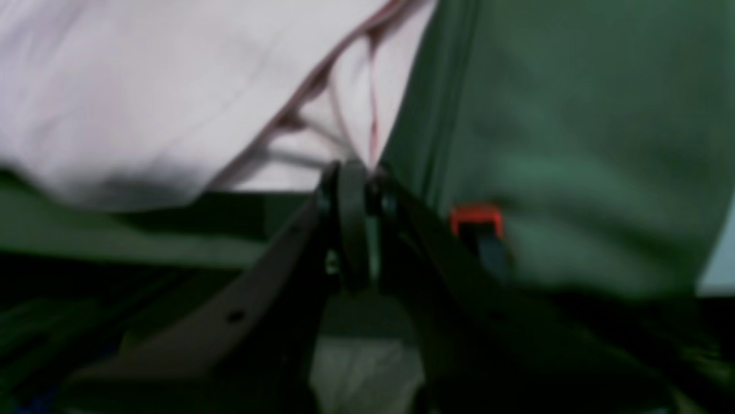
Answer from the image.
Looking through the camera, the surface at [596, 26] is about 17 centimeters away.
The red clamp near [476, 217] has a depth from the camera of 18 centimeters.
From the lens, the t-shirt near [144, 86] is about 14 centimeters away.
